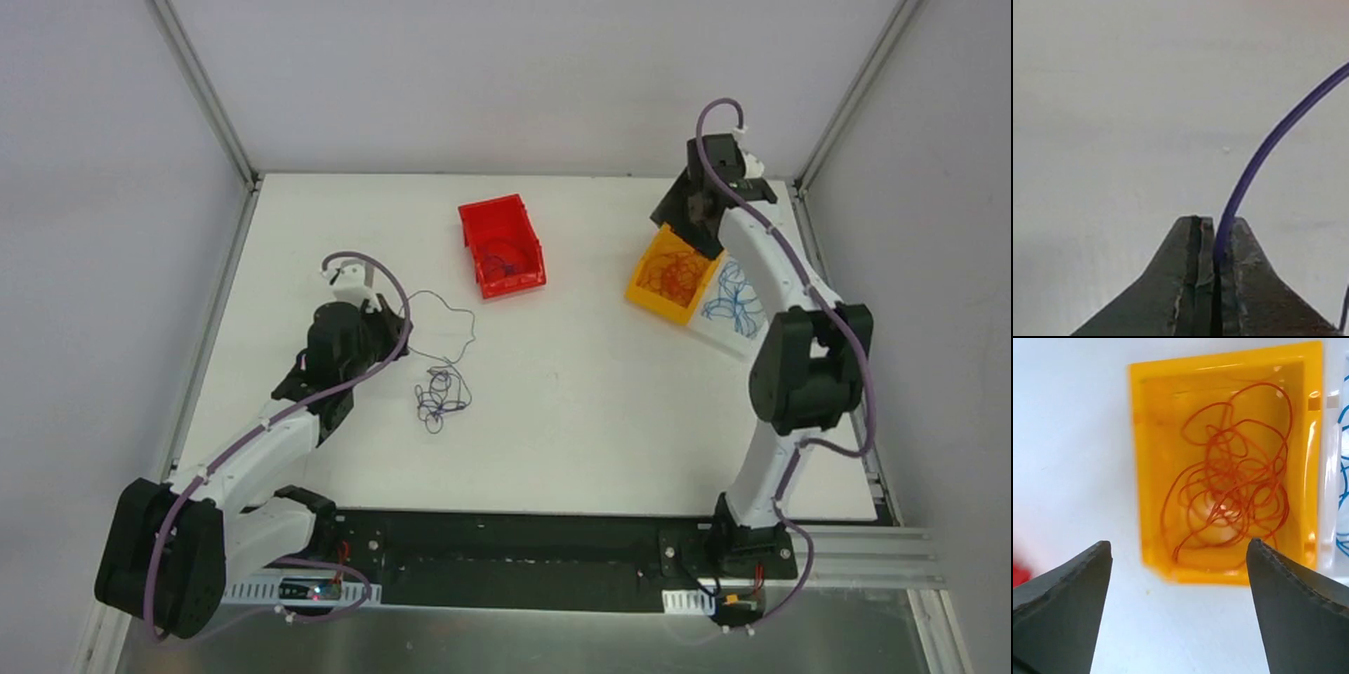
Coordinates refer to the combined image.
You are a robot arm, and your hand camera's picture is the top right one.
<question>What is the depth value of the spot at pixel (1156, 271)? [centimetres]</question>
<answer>About 11.0 centimetres from the camera.</answer>
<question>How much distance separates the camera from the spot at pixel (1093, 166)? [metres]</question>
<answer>I'd estimate 0.257 metres.</answer>
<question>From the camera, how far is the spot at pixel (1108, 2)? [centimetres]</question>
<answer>Depth: 27.1 centimetres.</answer>
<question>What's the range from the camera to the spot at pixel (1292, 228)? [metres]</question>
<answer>0.276 metres, roughly.</answer>
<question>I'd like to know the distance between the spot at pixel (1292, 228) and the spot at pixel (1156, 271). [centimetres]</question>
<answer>About 17.2 centimetres.</answer>
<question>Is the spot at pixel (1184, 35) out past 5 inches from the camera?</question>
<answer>yes</answer>
